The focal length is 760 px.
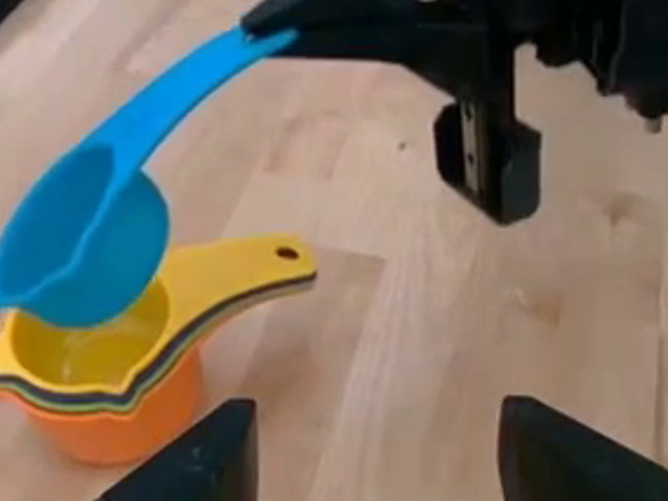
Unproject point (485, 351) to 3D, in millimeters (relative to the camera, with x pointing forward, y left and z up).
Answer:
(375, -75, -50)

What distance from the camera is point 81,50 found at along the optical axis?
1.886 ft

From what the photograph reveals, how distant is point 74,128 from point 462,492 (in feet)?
1.147

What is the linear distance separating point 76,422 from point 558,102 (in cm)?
35.9

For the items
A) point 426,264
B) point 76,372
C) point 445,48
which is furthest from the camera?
point 426,264

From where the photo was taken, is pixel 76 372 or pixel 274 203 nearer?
pixel 76 372

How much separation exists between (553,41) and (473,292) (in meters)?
0.162

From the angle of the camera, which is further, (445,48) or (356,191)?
(356,191)

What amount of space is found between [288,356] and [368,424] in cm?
5.6

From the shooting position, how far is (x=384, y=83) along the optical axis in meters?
0.528

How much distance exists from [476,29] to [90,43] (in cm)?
40.1

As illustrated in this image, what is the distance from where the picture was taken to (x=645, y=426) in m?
0.343

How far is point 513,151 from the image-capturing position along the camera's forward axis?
0.289 meters

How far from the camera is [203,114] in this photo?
51.4cm

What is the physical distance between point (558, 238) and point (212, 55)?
0.242 m

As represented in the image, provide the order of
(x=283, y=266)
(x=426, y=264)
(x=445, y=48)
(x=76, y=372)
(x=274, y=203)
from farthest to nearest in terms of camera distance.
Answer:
(x=274, y=203)
(x=426, y=264)
(x=283, y=266)
(x=76, y=372)
(x=445, y=48)

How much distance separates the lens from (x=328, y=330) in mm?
388

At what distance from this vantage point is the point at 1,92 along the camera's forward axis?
545mm

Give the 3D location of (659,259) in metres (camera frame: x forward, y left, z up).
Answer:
(0.409, -0.172, -0.006)

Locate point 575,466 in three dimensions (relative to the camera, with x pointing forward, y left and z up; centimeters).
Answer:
(8.2, -2.6, -2.4)

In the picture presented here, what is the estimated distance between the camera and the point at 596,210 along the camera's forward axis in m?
0.435

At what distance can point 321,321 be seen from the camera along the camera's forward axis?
39.3cm
